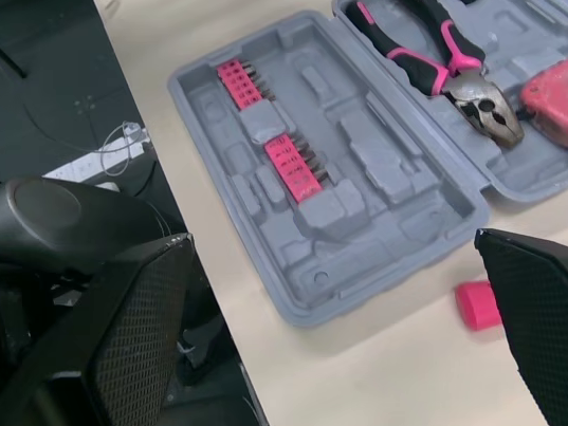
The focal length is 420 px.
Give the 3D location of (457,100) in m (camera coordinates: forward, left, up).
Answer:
(0.240, -0.102, 0.066)

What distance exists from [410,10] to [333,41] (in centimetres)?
6.3

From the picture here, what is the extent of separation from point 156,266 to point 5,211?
314mm

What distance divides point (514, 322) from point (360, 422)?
12.8 centimetres

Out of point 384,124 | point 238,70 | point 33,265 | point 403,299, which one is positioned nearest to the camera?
point 403,299

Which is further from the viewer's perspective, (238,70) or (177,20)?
(177,20)

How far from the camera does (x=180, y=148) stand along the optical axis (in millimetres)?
280

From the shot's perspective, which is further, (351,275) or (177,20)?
(177,20)

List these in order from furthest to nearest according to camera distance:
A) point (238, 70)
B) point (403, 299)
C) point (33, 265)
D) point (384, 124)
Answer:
1. point (33, 265)
2. point (238, 70)
3. point (384, 124)
4. point (403, 299)

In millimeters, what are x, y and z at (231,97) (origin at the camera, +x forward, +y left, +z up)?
(280, 36, 78)

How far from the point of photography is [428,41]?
0.271 meters

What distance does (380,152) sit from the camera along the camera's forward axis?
0.233 meters

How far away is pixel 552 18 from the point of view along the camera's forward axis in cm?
25.4

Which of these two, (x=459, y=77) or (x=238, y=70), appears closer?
(x=459, y=77)

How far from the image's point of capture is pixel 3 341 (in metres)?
0.257

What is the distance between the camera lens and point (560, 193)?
0.705 ft

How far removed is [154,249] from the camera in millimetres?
86

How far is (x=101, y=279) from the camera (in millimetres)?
73

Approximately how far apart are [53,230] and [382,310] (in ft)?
0.895

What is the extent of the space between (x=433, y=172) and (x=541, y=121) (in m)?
0.070

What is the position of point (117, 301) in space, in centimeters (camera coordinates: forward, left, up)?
(6.7, 2.7, -1.4)

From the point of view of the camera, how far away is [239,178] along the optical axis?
24.0 centimetres

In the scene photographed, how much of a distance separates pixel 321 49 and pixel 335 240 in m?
0.144
